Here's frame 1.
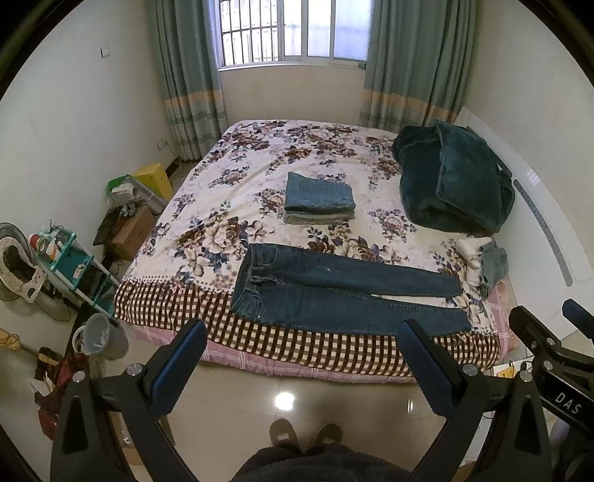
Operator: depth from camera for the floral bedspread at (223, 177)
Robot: 1232 mm
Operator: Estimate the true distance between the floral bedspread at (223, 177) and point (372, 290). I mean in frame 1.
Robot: 988 mm
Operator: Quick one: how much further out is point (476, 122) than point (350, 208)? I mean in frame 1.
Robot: 215 mm
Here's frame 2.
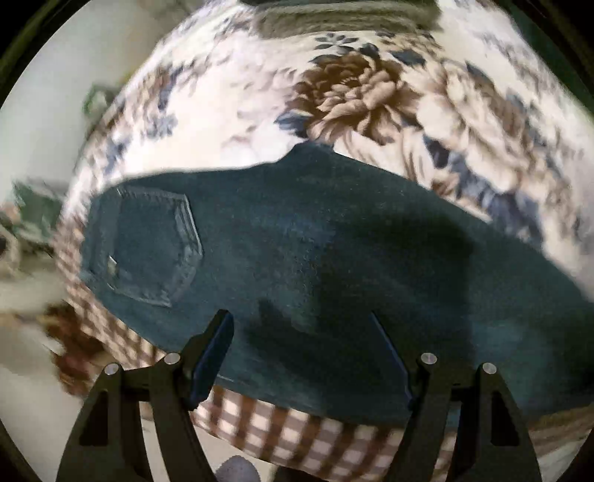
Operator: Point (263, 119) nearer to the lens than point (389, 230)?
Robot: no
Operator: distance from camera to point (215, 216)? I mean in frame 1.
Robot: 1022 mm
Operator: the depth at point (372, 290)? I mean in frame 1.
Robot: 785 mm
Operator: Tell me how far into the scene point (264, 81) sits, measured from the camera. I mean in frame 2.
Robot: 190 mm
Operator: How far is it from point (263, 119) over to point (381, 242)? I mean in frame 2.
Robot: 150 mm
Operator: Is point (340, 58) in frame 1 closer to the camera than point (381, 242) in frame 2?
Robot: no
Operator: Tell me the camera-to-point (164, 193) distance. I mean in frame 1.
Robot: 1728 mm
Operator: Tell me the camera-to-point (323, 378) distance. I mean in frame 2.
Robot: 139 mm
